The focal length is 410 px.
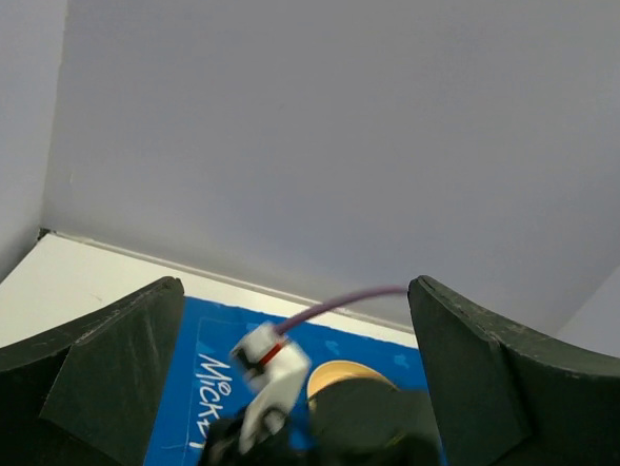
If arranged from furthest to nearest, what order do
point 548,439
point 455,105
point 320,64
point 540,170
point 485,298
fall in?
point 485,298
point 540,170
point 455,105
point 320,64
point 548,439

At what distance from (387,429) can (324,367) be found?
501mm

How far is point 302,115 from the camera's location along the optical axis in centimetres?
70.7

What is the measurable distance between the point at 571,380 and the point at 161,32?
703mm

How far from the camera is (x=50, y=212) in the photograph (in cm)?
74.6

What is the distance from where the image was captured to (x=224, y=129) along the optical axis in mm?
705

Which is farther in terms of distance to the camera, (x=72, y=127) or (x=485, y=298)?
(x=485, y=298)

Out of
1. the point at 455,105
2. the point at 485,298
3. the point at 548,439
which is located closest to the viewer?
the point at 548,439

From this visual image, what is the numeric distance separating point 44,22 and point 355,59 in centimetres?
44.3

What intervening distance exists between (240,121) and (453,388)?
25.81 inches

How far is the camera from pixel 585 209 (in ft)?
2.817

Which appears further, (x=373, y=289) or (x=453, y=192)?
(x=373, y=289)

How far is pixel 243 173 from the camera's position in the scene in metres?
0.747

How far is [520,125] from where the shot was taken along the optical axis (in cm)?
75.5

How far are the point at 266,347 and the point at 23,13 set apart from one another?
505 mm

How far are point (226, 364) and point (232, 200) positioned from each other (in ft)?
0.978

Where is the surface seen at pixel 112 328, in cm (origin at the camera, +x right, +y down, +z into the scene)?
(-4.8, 2.3, 9.9)

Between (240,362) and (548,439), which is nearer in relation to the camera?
(548,439)

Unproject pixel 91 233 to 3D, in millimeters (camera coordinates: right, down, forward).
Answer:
(-413, 1, 774)

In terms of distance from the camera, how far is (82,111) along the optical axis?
0.668 metres

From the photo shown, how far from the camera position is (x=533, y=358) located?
7.2 centimetres

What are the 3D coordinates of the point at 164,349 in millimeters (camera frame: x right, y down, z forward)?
(-47, 38, 132)

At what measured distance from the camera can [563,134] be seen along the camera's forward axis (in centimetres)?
77.0
